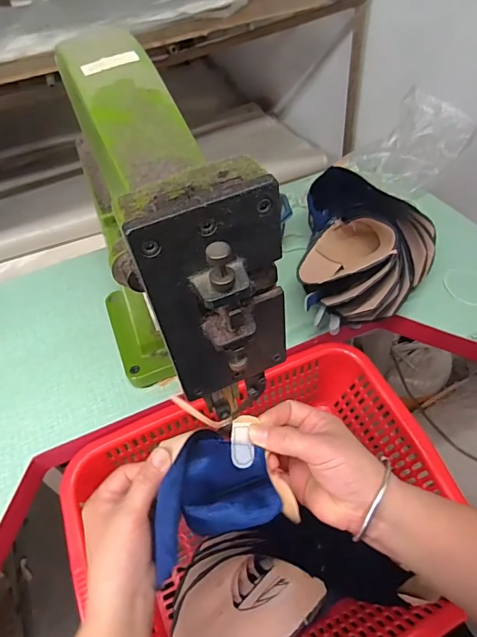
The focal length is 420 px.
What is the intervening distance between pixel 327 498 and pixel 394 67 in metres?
1.367

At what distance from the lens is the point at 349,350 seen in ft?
1.899

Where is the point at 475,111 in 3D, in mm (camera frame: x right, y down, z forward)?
(632, -552, 1129)

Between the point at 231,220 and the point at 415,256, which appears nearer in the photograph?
the point at 231,220

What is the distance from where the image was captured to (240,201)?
0.655ft

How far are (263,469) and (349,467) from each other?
6.4 cm

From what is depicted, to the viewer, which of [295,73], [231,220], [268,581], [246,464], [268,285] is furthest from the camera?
[295,73]

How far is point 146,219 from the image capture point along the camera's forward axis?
0.189 meters

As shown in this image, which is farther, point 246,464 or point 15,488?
point 15,488

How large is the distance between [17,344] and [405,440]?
0.562m

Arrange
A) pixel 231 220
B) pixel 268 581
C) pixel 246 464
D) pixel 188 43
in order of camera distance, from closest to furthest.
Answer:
pixel 231 220, pixel 246 464, pixel 268 581, pixel 188 43

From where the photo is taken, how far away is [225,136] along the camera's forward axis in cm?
180.4

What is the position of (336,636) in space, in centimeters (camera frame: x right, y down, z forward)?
(11.3, 36.6, 48.8)

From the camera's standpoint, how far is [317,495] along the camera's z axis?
0.334m

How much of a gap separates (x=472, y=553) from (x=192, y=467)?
0.694 feet

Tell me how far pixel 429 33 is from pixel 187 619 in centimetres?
141.7

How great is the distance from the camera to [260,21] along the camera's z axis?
1164 millimetres

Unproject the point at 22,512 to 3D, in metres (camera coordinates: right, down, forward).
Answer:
(-0.249, 0.223, 0.487)

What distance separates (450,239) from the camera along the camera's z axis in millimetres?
720

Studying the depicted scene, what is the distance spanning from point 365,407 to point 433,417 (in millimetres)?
636

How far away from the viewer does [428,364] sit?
112.8 centimetres

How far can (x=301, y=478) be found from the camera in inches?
14.01

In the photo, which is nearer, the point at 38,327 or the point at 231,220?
the point at 231,220
